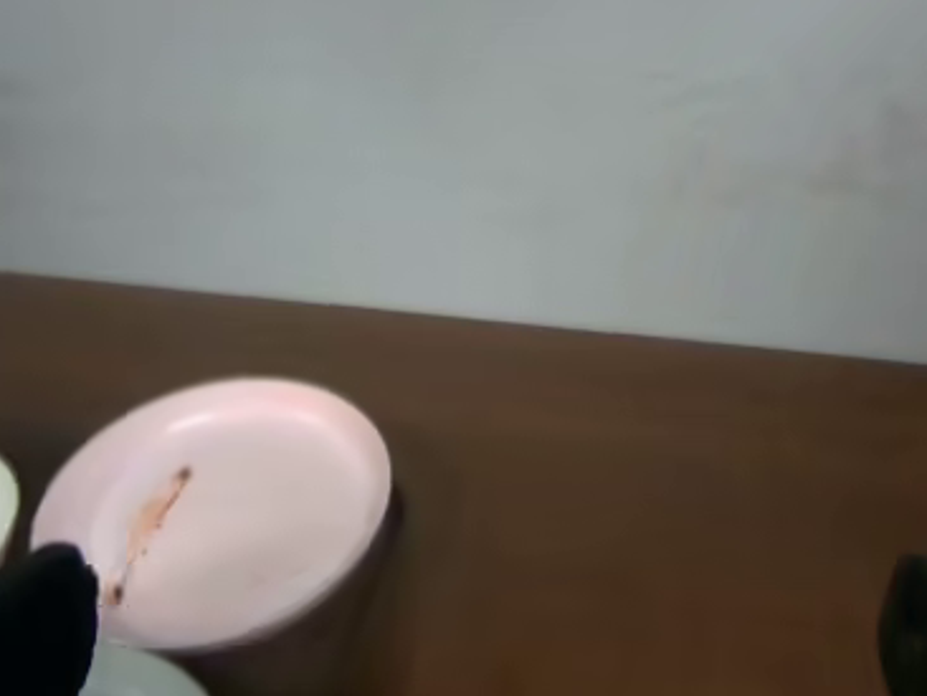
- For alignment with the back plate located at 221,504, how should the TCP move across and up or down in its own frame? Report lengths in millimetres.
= left 149 and down 231
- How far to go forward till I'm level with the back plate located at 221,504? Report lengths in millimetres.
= 296
